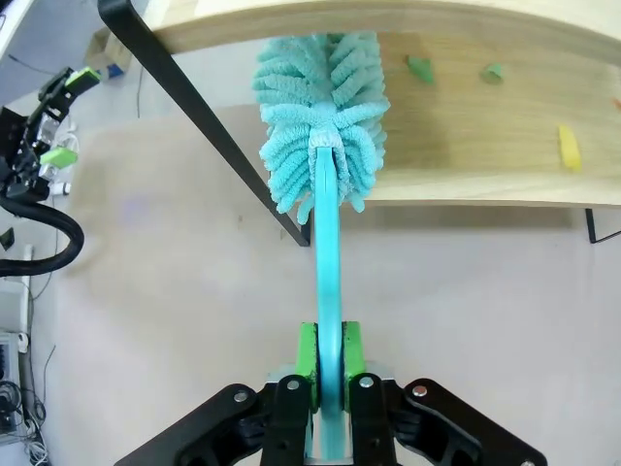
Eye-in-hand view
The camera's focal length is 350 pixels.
[request] How much distance separates the camera from the teal duster at (320, 108)? Give it in centimetres.
[reply] 13.3
[request] Estimate how far from the lens pixel (455, 76) is. Give it in centimetres.
[reply] 24.4
[request] Camera distance of pixel (480, 88)? Give it in centimetres.
[reply] 23.6
[request] Tell me how far into the scene pixel (298, 189) sits, measured from the camera. Give it in centimetres.
[reply] 14.9
[request] Please report the distance between the lens and pixel (135, 396). Give it in centimetres.
[reply] 42.9
[request] the depth at pixel (328, 271)? Give it in centimetres.
[reply] 12.9
[request] Tell me how far into the scene pixel (57, 298) sits, measured from the camera. Give it in centimetres.
[reply] 49.4
